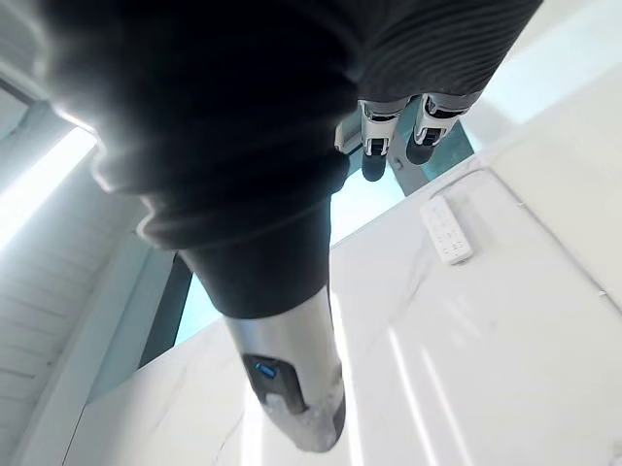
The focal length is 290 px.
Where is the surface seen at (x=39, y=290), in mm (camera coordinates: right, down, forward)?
(-1410, 243, 1586)

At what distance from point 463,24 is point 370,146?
0.103 metres

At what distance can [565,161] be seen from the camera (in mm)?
655

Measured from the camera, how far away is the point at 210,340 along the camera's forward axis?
117.5cm

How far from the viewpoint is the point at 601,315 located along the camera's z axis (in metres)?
0.478

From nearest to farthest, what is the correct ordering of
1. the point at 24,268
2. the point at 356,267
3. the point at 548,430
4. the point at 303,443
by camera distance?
the point at 303,443 → the point at 548,430 → the point at 356,267 → the point at 24,268

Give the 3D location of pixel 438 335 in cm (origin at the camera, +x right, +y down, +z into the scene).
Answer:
(28.6, 18.9, 62.2)

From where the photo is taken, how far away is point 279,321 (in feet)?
0.204

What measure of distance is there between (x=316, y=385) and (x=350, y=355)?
70.7 centimetres

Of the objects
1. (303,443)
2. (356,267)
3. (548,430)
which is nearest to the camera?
(303,443)

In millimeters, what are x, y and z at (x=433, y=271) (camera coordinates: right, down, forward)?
(310, 61, 699)

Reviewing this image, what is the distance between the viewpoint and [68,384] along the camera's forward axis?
1.509 metres

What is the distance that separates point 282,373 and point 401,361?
65.4 cm

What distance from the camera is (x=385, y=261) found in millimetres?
804

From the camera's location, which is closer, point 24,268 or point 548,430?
point 548,430

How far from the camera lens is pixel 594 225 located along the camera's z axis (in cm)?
55.9

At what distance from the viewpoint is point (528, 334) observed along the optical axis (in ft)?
1.733

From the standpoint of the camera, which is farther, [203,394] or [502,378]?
[203,394]

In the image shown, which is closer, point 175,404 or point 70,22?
point 70,22

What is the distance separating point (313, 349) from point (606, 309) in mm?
650

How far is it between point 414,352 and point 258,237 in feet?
2.211

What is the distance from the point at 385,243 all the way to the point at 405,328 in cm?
25.4

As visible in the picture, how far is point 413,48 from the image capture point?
0.254ft
